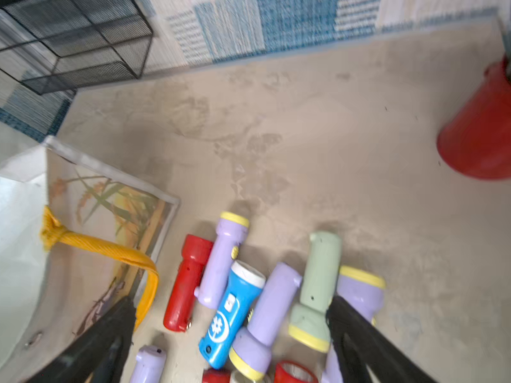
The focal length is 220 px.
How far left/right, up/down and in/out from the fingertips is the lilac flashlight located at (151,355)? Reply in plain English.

10.9 centimeters left, 22.5 centimeters down and 10.1 centimeters forward from the fingertips.

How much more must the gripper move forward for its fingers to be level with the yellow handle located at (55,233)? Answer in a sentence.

The yellow handle located at (55,233) is 7.8 centimeters ahead.

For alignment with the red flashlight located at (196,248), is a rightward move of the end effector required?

no

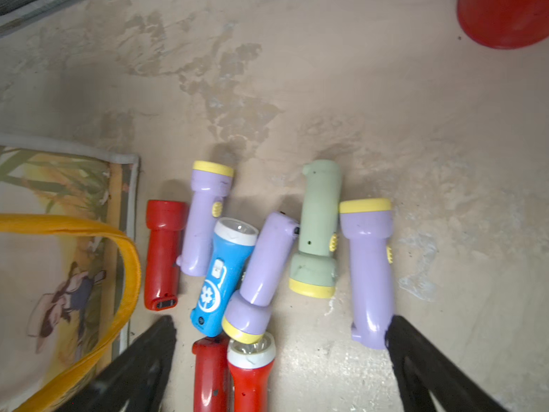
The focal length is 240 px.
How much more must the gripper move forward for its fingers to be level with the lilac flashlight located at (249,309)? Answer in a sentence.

The lilac flashlight located at (249,309) is 9.8 centimeters ahead.

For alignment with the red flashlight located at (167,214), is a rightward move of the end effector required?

no

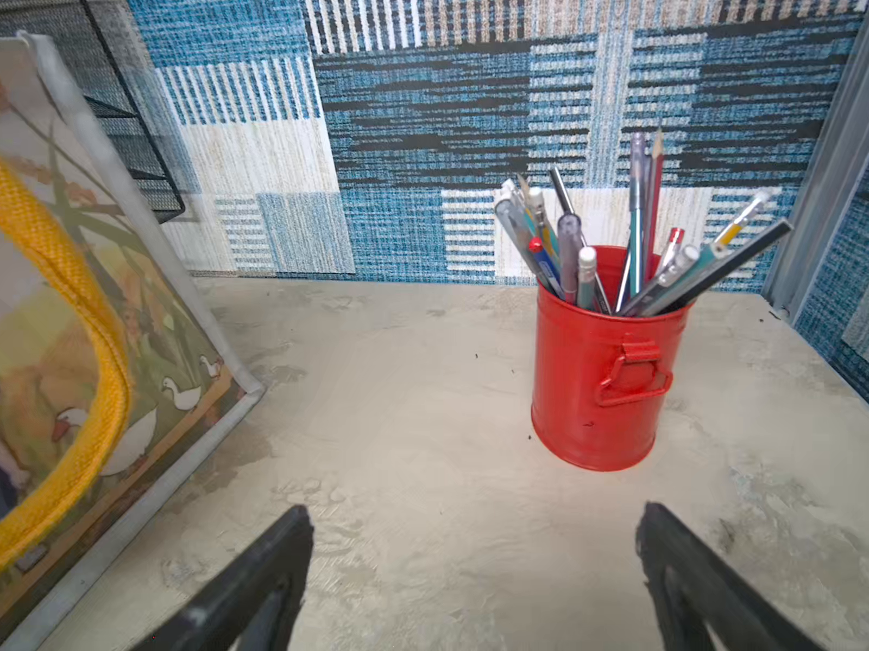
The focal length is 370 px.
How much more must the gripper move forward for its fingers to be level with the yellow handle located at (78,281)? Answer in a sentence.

The yellow handle located at (78,281) is 8.6 centimeters ahead.

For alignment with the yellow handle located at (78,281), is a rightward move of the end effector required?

no

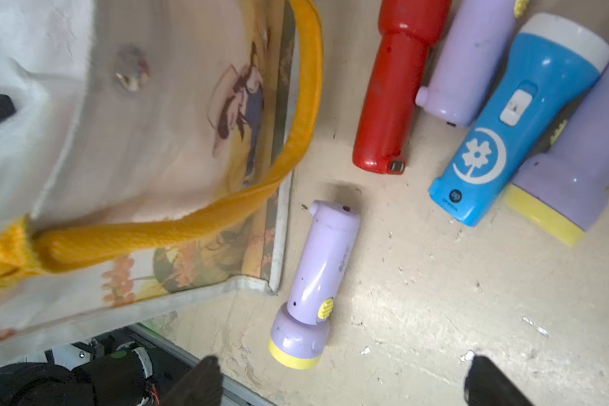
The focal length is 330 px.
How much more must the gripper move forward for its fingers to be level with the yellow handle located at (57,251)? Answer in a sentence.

The yellow handle located at (57,251) is 3.1 centimeters ahead.

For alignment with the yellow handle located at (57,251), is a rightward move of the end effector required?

no

